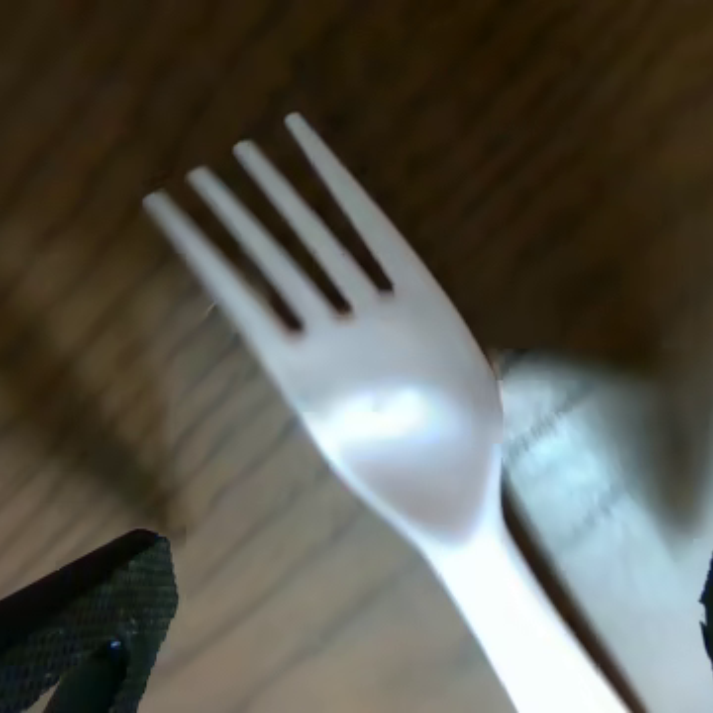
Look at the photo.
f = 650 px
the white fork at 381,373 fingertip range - 3.4cm
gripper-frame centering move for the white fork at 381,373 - 0.7cm left, 3.3cm up
